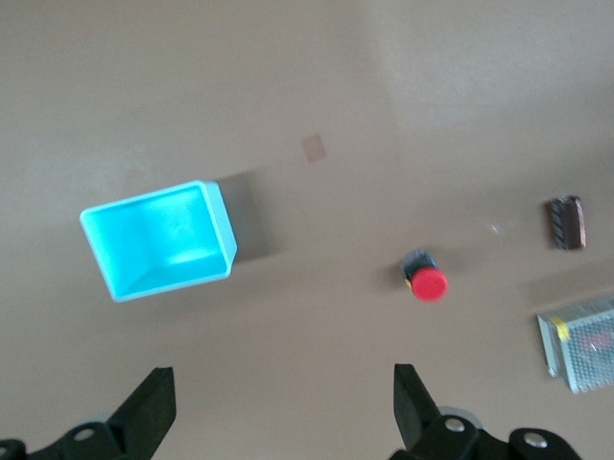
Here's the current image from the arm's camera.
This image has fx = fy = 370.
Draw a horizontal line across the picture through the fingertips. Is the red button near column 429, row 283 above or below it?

above

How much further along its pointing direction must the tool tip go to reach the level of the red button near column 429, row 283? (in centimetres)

24.0 cm

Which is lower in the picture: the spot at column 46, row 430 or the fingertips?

the spot at column 46, row 430

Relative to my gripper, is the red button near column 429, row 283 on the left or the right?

right

